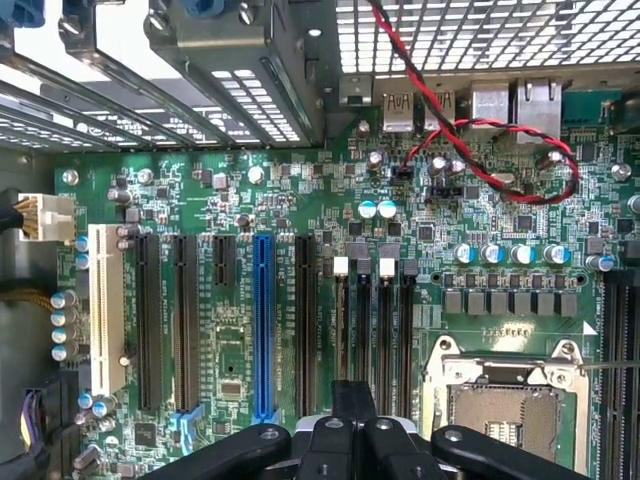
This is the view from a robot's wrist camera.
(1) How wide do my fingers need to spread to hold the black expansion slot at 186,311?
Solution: Roughly 1.3 cm.
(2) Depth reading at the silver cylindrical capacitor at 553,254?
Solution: Close to 17.7 cm.
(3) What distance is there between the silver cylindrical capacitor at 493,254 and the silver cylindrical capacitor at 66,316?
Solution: Somewhere around 21.6 cm.
